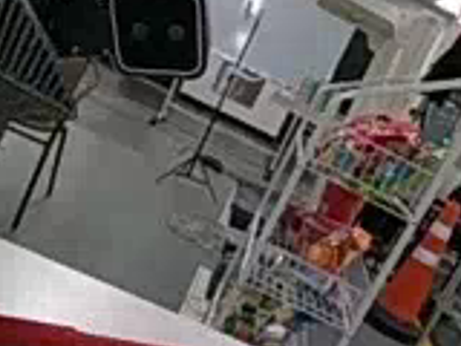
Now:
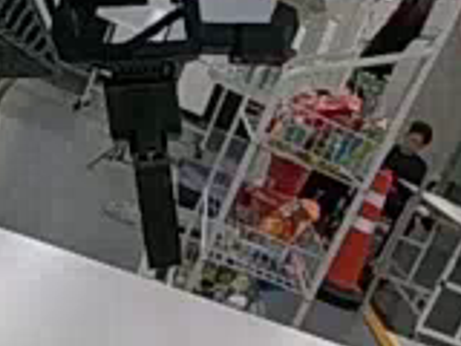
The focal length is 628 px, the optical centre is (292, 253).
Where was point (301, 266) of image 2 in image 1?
[345, 299]
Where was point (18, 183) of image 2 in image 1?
[86, 194]
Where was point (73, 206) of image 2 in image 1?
[137, 219]
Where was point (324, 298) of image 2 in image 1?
[381, 329]
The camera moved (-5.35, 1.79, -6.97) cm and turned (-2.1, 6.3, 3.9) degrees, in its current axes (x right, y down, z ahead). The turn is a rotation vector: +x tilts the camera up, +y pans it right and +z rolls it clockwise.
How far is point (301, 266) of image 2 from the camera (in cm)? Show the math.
Match in image 1: (345, 299)
Lens distortion: small
With the camera's turn undone = (345, 299) rotated by (2.1, -6.3, -3.9) degrees = (278, 274)
Parallax in x = 278 - 301 = -23 px
Pixels from centre = 278 - 292 = -14 px
Depth = (focal length * move right - pixels from centre * move ahead) / parallax = (628 * (-5.35) - (-14) * (-6.97)) / (-23) = (-3359.8 - 97.58) / (-23) = -3457.38 / (-23) = 150.3 cm
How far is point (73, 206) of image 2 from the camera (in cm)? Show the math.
Match in image 1: (137, 219)
Lens distortion: small
With the camera's turn undone = (137, 219) rotated by (2.1, -6.3, -3.9) degrees = (58, 208)
Parallax in x = 58 - 73 = -15 px
Pixels from centre = 58 - 292 = -234 px
Depth = (focal length * move right - pixels from centre * move ahead) / parallax = (628 * (-5.35) - (-234) * (-6.97)) / (-15) = (-3359.8 - 1630.98) / (-15) = -4990.78 / (-15) = 332.7 cm
